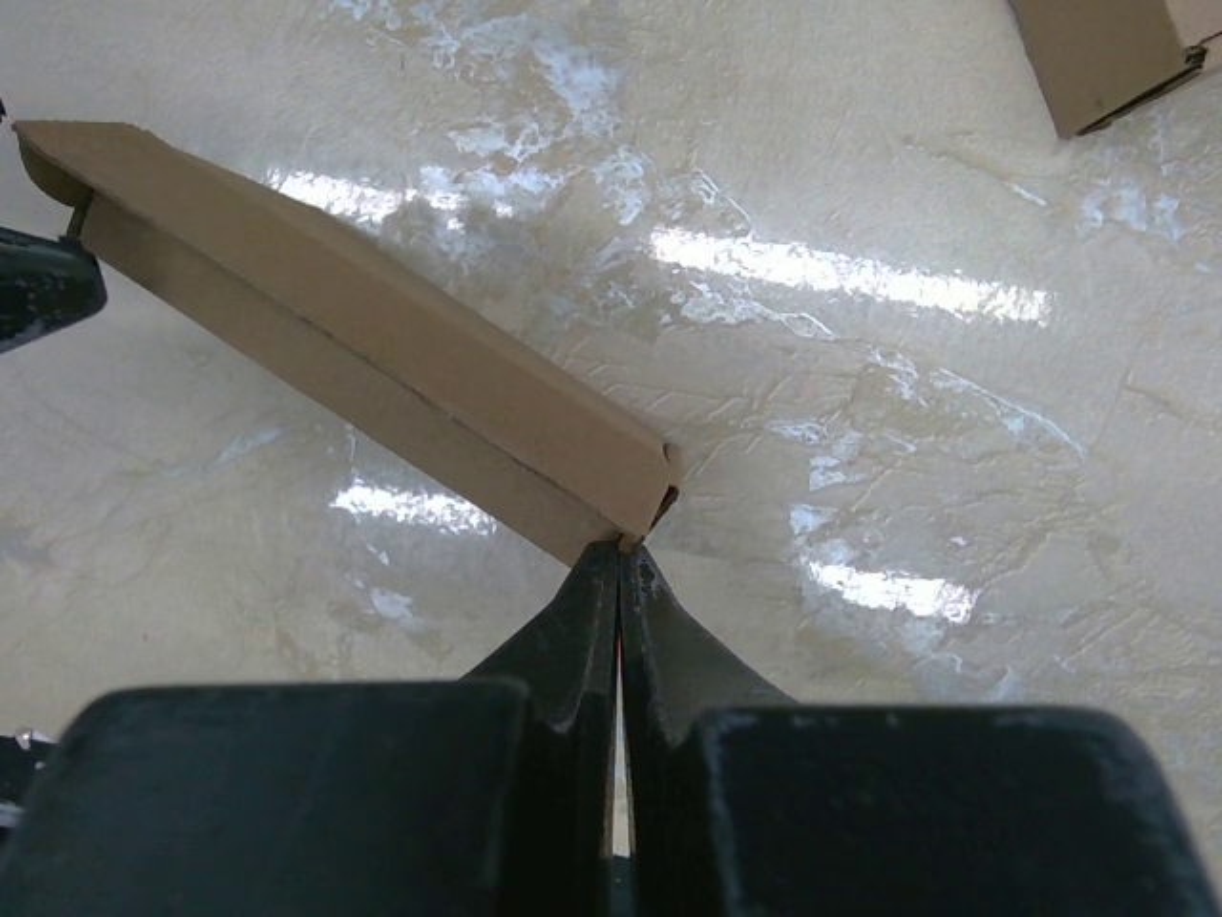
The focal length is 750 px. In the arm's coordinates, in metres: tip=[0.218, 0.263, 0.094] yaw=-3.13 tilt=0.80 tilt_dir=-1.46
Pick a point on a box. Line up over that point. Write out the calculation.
Box: at (273, 276)
Where the gripper would land: (650, 507)
Offset right in the picture ≈ -0.066 m
Offset up in the picture ≈ 0.056 m
Picture right, in the arm's axes = (cos(yaw), sin(yaw)) = (cos(-3.13), sin(-3.13)) = (-1.000, -0.012)
Picture up, in the arm's axes = (-sin(yaw), cos(yaw)) = (0.012, -1.000)
Move = offset right × picture right + offset up × picture up = -0.066 × (-1.000, -0.012) + 0.056 × (0.012, -1.000) = (0.067, -0.055) m
Target = tip + move = (0.218, 0.263) + (0.067, -0.055) = (0.285, 0.208) m
Length of the move = √(0.067² + (-0.055)²) = 0.087 m
Lined up before the move (within 0.02 m)? 0.087 ≥ 0.02, so no
